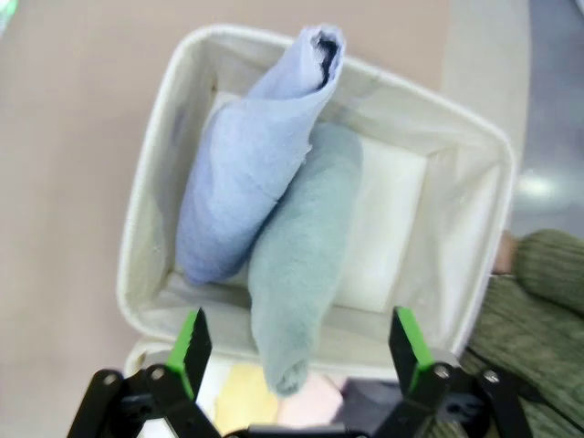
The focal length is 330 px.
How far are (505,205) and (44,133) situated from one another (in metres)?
0.486

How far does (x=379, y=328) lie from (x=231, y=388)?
163mm

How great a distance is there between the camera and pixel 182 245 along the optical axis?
0.294 metres

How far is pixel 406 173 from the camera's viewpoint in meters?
0.360

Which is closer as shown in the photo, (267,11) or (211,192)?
(211,192)

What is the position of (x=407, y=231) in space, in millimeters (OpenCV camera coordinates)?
(133, 5, 368)

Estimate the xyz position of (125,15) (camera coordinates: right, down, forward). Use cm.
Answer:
(-19.5, -24.7, 29.5)

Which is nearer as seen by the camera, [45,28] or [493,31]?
[45,28]

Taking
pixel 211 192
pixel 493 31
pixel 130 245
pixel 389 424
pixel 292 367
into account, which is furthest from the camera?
pixel 493 31

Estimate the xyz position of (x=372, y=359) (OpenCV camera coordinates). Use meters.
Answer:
(0.067, 0.111, 0.257)

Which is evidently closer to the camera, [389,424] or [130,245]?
[389,424]

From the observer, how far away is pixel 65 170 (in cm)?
31.0

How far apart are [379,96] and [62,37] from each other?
1.230 ft

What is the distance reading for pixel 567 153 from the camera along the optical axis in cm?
143.0

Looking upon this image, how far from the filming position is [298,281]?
8.16 inches

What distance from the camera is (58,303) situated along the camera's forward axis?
32.6cm

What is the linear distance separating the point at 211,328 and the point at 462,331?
0.697ft

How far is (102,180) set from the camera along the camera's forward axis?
0.319 m

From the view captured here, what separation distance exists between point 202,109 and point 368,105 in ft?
0.503

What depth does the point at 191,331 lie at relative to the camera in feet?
0.373

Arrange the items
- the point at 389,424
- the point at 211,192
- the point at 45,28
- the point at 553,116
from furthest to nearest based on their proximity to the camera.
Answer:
the point at 553,116
the point at 45,28
the point at 211,192
the point at 389,424

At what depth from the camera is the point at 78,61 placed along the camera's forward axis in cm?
29.4

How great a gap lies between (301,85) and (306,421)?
305 millimetres
